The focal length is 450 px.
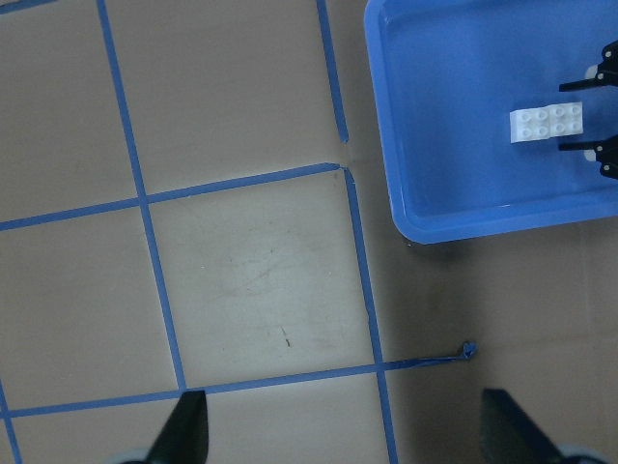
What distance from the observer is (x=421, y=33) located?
47.5cm

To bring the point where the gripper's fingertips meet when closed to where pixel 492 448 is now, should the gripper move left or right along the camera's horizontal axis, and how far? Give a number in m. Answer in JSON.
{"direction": "right", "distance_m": 0.042}

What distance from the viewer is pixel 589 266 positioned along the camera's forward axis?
492 mm

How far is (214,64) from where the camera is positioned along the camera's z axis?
0.50 m

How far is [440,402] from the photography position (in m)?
0.53

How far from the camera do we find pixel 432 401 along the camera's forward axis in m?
0.53

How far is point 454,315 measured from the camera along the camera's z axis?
511 mm

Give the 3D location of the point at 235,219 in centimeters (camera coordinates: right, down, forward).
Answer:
(-8.8, -1.6, 51.8)

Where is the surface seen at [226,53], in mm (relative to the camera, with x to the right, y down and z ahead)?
(-94, -199, 495)

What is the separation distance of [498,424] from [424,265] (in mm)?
384

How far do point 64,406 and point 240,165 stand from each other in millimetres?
382

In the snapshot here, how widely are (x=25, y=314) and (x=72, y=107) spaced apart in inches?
10.29

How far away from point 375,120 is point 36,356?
50.5 centimetres

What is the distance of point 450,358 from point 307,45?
0.39m

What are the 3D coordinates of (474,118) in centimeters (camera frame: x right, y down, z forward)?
(17.5, -12.4, 48.2)

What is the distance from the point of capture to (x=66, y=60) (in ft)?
1.67

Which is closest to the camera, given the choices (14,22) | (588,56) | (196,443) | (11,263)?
(196,443)

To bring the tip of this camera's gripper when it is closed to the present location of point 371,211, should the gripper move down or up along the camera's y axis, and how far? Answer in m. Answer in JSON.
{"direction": "up", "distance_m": 0.083}

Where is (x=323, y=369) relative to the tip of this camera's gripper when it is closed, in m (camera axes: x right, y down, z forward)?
(0.001, 0.104, 0.372)

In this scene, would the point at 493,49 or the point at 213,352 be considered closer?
the point at 493,49

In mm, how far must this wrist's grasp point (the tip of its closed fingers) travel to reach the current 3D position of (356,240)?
355

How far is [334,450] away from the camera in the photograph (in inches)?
21.44

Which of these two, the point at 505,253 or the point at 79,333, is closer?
the point at 505,253

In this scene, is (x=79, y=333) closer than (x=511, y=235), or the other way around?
(x=511, y=235)

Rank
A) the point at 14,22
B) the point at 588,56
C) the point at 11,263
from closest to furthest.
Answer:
the point at 588,56 → the point at 14,22 → the point at 11,263

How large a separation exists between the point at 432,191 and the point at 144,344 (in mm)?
387

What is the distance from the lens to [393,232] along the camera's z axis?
1.657 ft
